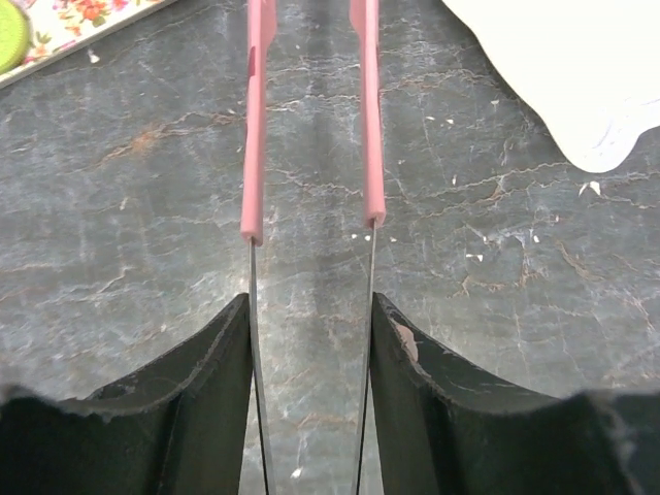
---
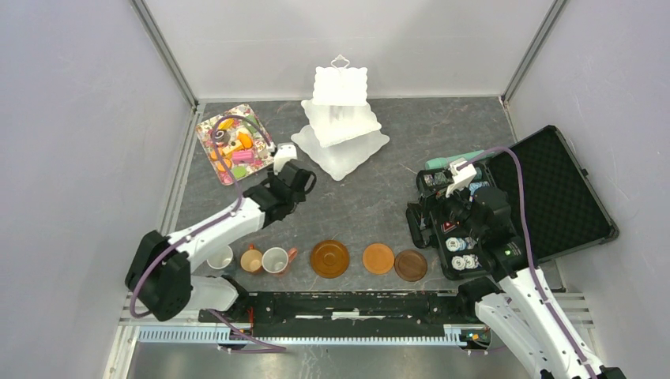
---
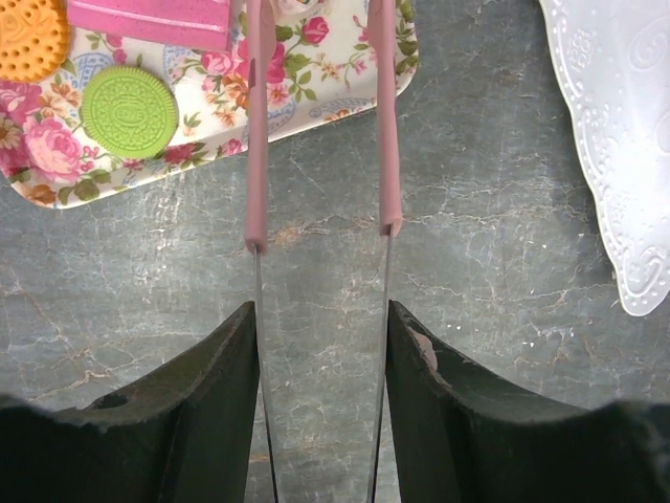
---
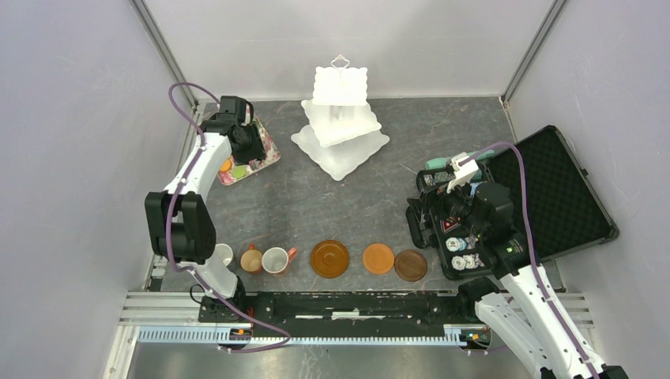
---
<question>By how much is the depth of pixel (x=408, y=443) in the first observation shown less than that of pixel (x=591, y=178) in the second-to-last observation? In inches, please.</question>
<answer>7.3 inches</answer>
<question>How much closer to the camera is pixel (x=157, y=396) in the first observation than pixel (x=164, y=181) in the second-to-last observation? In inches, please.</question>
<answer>6.8 inches</answer>
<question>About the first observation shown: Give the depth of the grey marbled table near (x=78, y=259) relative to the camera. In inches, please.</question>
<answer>around 9.6 inches</answer>
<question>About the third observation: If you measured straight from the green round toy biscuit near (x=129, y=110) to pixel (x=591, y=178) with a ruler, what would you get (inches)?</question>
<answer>around 10.1 inches</answer>
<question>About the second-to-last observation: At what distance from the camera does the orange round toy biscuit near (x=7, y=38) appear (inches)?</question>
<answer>around 7.7 inches</answer>
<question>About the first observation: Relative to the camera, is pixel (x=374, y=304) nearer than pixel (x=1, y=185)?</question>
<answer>yes</answer>
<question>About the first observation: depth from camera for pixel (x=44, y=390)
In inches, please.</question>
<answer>around 9.5 inches</answer>
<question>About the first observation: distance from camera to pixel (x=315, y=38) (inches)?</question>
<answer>around 9.7 inches</answer>
